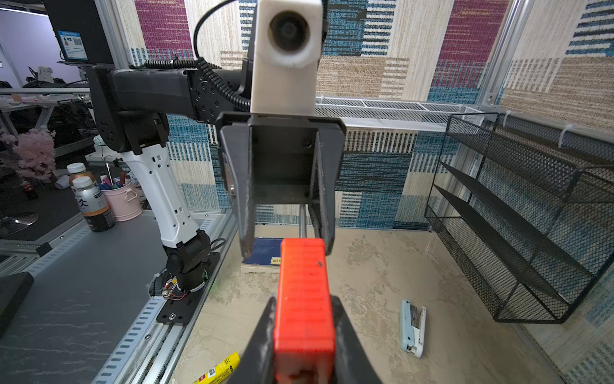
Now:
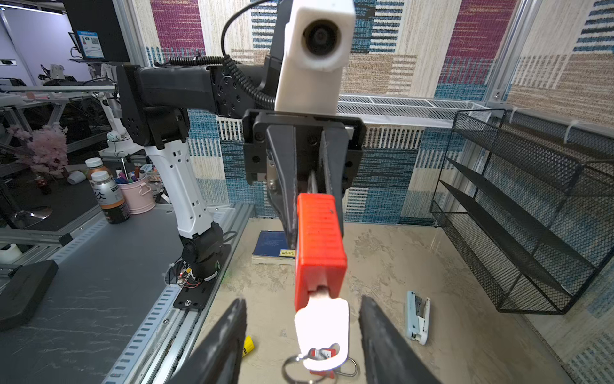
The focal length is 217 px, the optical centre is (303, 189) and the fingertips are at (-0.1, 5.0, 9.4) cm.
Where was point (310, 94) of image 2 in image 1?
[284, 93]
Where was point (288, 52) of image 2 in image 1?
[257, 47]
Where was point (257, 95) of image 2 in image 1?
[237, 99]
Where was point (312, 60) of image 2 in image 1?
[282, 55]
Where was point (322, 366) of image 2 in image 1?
out of view
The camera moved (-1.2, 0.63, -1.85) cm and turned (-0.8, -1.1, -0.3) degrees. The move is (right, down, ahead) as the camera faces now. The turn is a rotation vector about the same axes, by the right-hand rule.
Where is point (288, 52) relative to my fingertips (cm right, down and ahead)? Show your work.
Match in image 1: (257, 47)
Lens distortion: small
Without the rotation = (257, 47) rotated by (0.8, 1.1, 0.3) degrees = (262, 43)
Shift in x = 262 - 288 = -26 px
Pixels from centre = 262 - 303 = -41 px
Depth = (focal length * move right - pixels from centre * move ahead) / shift = (217 * (-1.2) - (-41) * (-1.85)) / (-26) = (-260.4 - 75.85) / (-26) = -336.25 / (-26) = 12.9 cm
Right of the camera: about -0.9 cm
Down from the camera: about -7.7 cm
Offset = (right, down, depth) - fingertips = (-0.9, -7.7, 12.9) - (-0.1, 5.0, 9.4) = (-0.8, -12.7, 3.5) cm
Would closing now pinch that exact spot? no
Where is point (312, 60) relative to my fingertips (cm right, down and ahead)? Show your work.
Match in image 1: (282, 55)
Lens distortion: small
Without the rotation = (282, 55) rotated by (0.8, 1.1, 0.3) degrees = (287, 51)
Shift in x = 287 - 312 = -25 px
Pixels from centre = 287 - 303 = -16 px
Depth = (focal length * move right - pixels from centre * move ahead) / shift = (217 * (-1.2) - (-16) * (-1.85)) / (-25) = (-260.4 - 29.6) / (-25) = -290 / (-25) = 11.6 cm
Right of the camera: about 0.5 cm
Down from the camera: about -6.5 cm
Offset = (right, down, depth) - fingertips = (0.5, -6.5, 11.6) - (-0.1, 5.0, 9.4) = (0.6, -11.5, 2.2) cm
Would closing now pinch that exact spot? no
